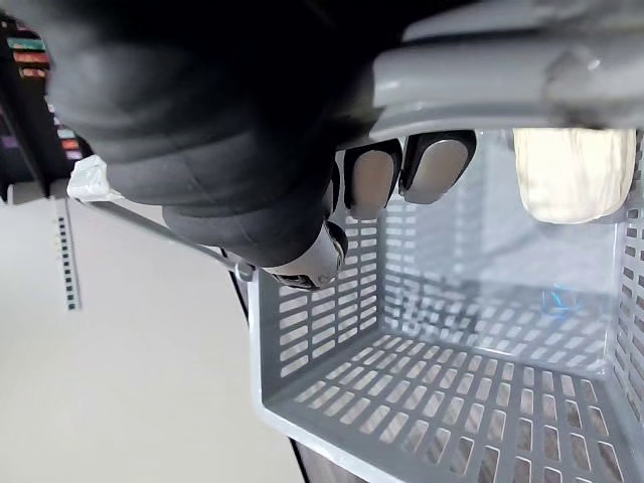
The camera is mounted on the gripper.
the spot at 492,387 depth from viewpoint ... 10.4 inches
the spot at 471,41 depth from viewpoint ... 2.3 inches
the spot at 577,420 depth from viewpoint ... 8.6 inches
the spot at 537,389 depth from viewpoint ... 10.0 inches
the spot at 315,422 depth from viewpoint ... 10.1 inches
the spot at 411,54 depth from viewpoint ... 2.4 inches
